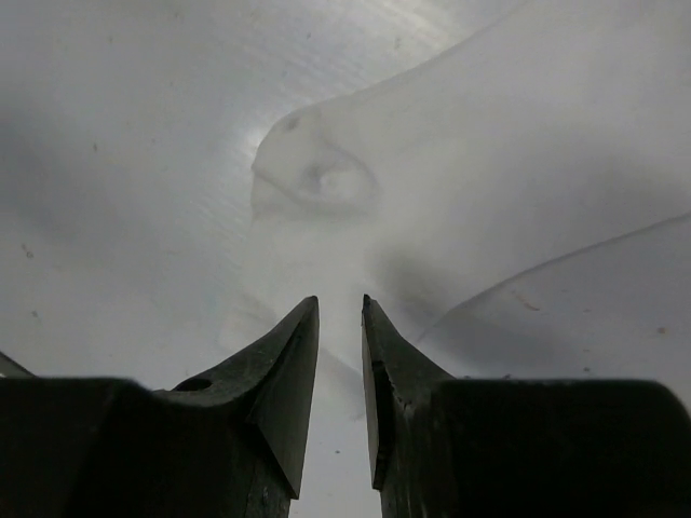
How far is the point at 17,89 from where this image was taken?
0.676 feet

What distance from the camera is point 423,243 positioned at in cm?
17.7

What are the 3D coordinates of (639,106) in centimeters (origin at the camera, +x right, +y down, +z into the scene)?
(9.7, -5.1, 14.3)

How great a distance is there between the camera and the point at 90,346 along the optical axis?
0.249 meters

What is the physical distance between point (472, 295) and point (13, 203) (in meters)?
0.246

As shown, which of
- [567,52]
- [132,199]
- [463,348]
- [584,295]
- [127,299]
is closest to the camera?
[567,52]

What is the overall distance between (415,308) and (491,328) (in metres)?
0.034

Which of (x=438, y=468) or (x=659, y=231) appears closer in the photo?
(x=438, y=468)

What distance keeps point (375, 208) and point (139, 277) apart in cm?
13.3

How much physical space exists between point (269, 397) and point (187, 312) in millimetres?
168

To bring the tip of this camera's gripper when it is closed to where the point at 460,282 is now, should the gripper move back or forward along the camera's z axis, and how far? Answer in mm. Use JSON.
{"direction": "forward", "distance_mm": 29}

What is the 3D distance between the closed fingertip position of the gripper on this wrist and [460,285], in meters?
0.058

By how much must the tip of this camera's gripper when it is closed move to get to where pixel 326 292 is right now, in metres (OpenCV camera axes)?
(-0.008, -0.002, 0.047)

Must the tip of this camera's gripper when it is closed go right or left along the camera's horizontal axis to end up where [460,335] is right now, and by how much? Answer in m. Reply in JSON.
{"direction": "right", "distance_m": 0.052}

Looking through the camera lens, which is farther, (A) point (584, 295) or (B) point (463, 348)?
(B) point (463, 348)

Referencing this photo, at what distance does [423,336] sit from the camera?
0.190m

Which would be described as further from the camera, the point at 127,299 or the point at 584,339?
the point at 127,299

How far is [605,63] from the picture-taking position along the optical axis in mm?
142

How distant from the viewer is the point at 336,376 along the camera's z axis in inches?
8.24

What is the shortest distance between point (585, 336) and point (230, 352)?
0.168 meters

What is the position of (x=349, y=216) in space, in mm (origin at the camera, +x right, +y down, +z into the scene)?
(-2, -17, 182)

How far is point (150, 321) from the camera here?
0.755ft

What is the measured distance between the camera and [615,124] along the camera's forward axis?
5.77 inches

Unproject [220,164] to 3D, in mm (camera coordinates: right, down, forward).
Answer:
(-60, -41, 190)

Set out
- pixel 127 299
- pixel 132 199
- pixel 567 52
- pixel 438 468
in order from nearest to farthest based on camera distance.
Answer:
pixel 438 468 → pixel 567 52 → pixel 132 199 → pixel 127 299

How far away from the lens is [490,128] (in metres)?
0.157
